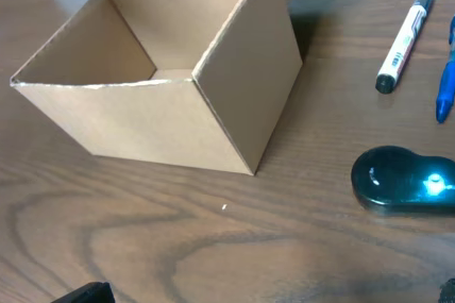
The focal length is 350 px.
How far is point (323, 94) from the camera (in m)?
0.30
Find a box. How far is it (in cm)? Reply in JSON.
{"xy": [155, 39], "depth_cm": 37.3}
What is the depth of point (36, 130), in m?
0.42
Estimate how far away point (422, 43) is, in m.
0.30
